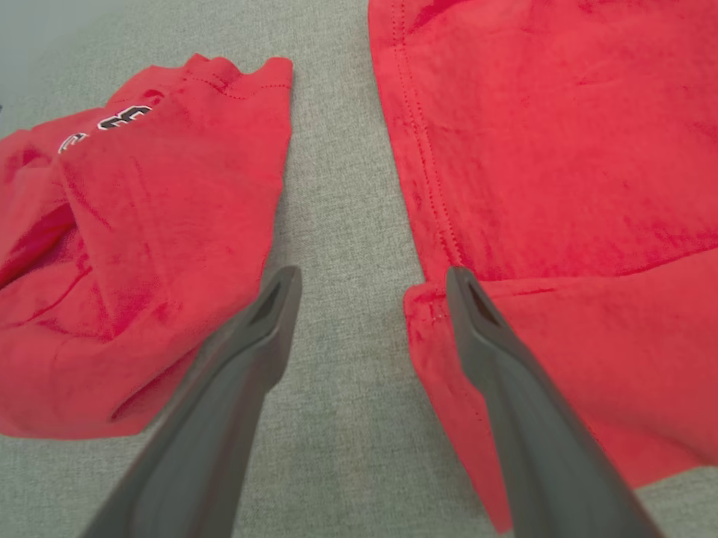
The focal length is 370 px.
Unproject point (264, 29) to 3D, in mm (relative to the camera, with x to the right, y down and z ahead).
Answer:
(-57, -146, 216)

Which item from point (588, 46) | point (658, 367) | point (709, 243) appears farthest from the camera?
point (588, 46)

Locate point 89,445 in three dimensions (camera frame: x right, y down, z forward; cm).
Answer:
(-12.3, 8.1, 16.7)

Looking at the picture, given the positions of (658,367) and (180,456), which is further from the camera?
(658,367)

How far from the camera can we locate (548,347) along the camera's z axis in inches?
4.70

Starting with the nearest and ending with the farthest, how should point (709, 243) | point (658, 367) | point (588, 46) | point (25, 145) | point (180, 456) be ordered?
point (180, 456) < point (658, 367) < point (709, 243) < point (588, 46) < point (25, 145)

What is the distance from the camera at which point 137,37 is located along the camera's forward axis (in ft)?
0.825

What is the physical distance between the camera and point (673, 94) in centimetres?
14.5

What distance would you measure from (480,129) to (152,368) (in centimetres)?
15.7

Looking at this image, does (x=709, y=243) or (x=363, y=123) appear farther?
(x=363, y=123)

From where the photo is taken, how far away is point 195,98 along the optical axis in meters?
0.174

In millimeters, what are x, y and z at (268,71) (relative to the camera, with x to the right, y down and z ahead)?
(-47, -103, 187)

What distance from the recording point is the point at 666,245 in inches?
5.30

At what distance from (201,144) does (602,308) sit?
0.168m

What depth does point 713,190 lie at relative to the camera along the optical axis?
13.6cm

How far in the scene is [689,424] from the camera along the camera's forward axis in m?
0.110

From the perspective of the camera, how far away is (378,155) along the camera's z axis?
171 millimetres

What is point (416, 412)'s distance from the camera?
0.143 metres

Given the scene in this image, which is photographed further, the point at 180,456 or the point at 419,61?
the point at 419,61

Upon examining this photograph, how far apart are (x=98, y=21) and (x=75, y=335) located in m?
0.290

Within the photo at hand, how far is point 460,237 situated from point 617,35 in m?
0.116

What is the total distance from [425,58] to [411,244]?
0.307 ft

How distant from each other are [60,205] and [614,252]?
21.1 centimetres
